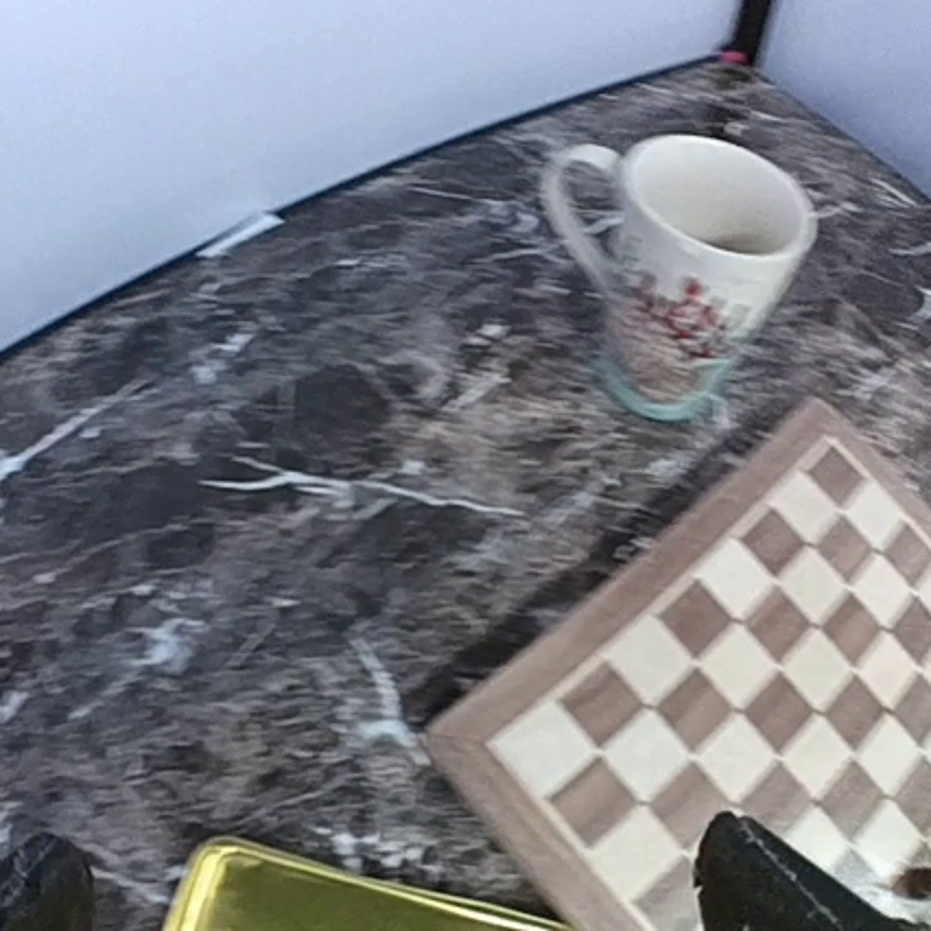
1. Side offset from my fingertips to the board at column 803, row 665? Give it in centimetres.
19.4 right
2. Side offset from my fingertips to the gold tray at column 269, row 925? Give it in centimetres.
5.1 left
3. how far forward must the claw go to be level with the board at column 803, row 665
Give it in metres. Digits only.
0.182
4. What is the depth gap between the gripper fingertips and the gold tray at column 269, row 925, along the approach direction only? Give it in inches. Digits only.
4.8
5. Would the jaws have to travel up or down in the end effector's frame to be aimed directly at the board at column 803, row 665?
down
